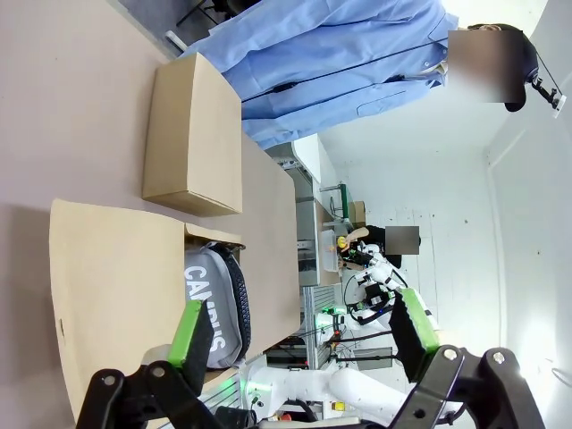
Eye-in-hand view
Looking at the spot at (244,373) and the spot at (132,338), the one further back is the spot at (244,373).
The camera sees the spot at (519,310) at a depth of 2.8 meters.
The distance from the camera to the spot at (432,289) is 3.6 meters.
The direct distance between the spot at (132,338) and the spot at (462,299) works out to 4.0 meters.
The Euclidean distance from the spot at (432,289) to the spot at (519,310) measures 1.1 meters.
In this image, the depth of the spot at (462,299) is roughly 3.4 meters.
From where the picture was taken, the spot at (192,25) is about 2.0 meters away.
